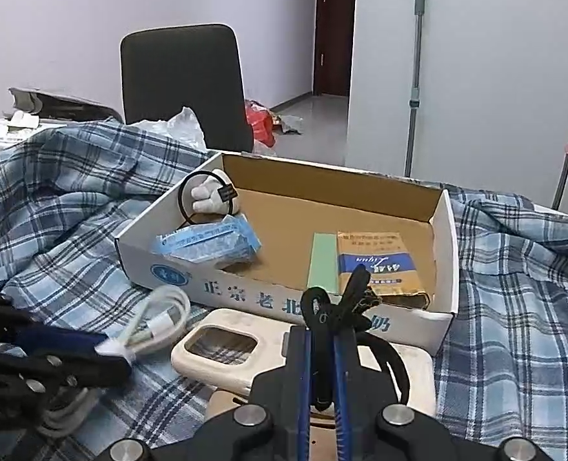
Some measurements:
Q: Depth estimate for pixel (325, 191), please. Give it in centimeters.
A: 40.3 centimeters.
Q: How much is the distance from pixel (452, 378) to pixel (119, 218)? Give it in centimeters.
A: 34.4 centimeters.
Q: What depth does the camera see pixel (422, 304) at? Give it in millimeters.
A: 242 millimeters.
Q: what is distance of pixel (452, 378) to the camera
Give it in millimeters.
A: 221 millimeters.
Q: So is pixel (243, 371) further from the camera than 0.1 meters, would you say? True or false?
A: True.
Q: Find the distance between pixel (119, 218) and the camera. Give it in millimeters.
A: 393 millimeters.
